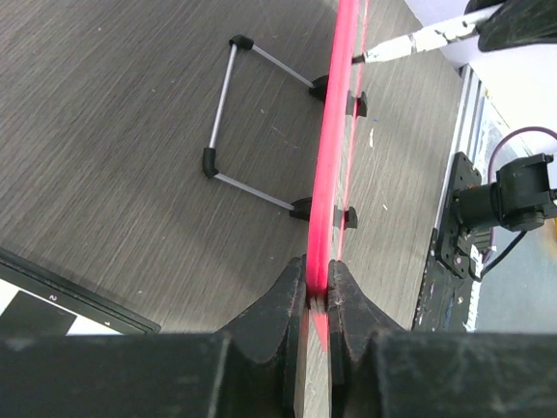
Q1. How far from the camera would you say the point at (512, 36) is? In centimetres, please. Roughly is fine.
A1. around 17cm

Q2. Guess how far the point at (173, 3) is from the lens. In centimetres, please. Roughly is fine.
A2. around 39cm

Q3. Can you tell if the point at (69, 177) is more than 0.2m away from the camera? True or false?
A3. true

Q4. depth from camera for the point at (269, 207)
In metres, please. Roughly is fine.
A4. around 0.40m

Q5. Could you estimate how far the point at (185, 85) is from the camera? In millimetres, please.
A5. around 375mm

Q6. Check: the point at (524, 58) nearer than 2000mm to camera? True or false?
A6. true

